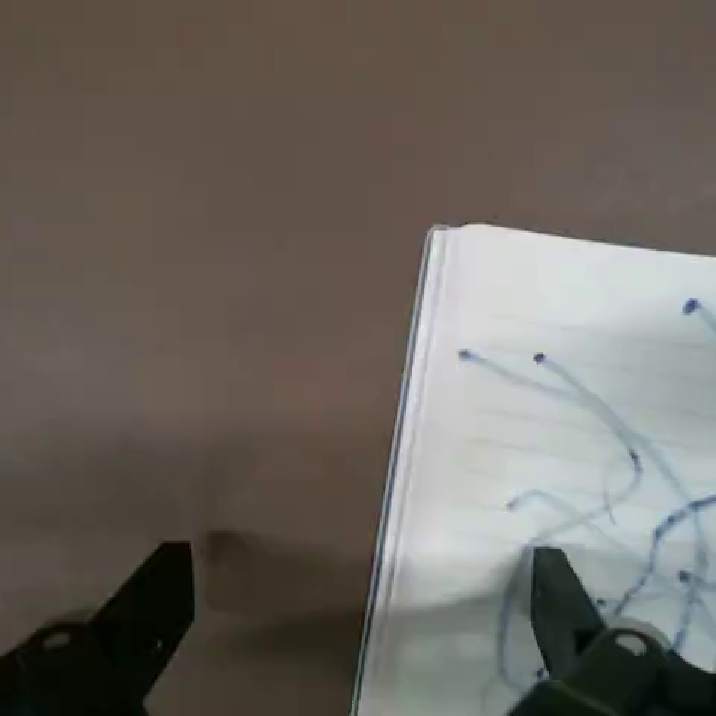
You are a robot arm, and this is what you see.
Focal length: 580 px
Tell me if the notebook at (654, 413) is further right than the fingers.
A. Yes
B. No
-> A
